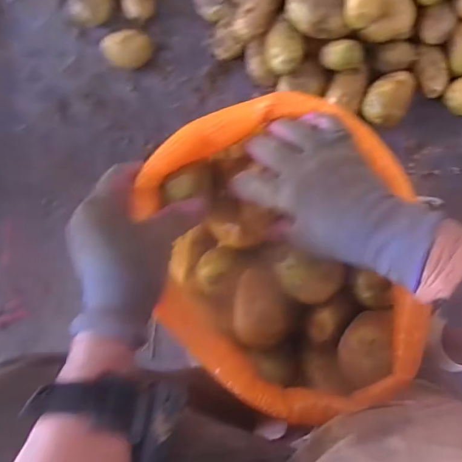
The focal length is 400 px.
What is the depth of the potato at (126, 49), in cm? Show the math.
Edge pixels: (100, 49), (154, 49)
Physical size: about 9.5 cm
Size in pixels = 154 - 100 = 54 px
Distance from the camera = focal length * physical size / size in pixels = 400 * 9.5 / 54 = 70.4 cm
